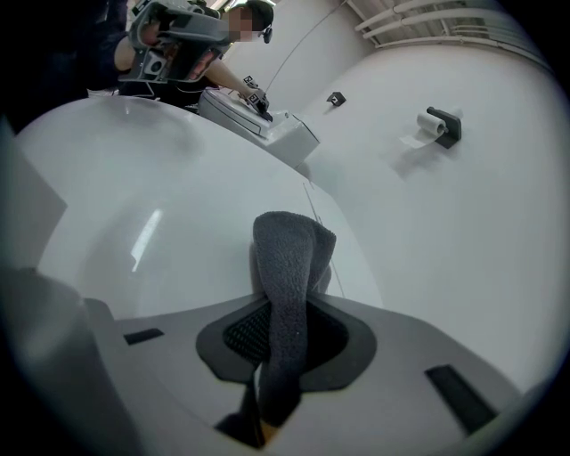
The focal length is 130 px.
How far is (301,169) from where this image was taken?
102.4cm

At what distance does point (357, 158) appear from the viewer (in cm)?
63.1

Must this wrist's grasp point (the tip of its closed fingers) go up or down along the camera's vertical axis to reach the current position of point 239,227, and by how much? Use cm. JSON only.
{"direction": "up", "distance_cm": 5.2}

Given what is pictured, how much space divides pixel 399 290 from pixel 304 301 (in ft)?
1.374

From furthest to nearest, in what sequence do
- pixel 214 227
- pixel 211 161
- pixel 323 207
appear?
pixel 323 207 > pixel 211 161 > pixel 214 227

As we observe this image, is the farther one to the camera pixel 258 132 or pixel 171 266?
pixel 258 132

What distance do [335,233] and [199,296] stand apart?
10.71 inches

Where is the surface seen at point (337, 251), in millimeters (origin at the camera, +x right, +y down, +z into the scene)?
(96, 48, 248)

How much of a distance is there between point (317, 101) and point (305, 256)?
2.271 meters

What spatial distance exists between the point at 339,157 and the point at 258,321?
892mm

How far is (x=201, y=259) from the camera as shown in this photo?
0.302ft

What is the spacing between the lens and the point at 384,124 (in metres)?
0.550

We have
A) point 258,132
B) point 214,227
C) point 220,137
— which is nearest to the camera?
point 214,227

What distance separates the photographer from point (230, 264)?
10.7 cm

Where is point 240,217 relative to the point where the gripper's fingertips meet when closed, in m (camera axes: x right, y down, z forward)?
(-0.045, -0.063, 0.038)

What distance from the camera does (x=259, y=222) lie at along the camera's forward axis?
11.2cm

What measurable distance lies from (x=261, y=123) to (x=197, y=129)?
0.592 metres

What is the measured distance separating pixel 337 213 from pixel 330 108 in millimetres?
1425

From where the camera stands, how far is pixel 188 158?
0.131m

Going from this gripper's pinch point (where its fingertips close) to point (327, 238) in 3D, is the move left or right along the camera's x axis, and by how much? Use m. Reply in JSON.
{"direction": "right", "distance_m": 0.045}

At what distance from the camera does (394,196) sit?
425mm

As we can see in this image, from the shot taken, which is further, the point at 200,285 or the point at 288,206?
the point at 288,206

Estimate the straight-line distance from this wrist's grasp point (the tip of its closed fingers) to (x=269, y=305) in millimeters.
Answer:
20

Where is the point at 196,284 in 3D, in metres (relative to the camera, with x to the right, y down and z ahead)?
(-0.063, 0.041, 0.080)

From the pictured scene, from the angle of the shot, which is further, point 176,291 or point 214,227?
point 214,227

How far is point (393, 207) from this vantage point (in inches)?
16.46

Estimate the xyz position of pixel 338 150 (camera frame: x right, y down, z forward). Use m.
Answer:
(0.334, -0.494, 0.772)
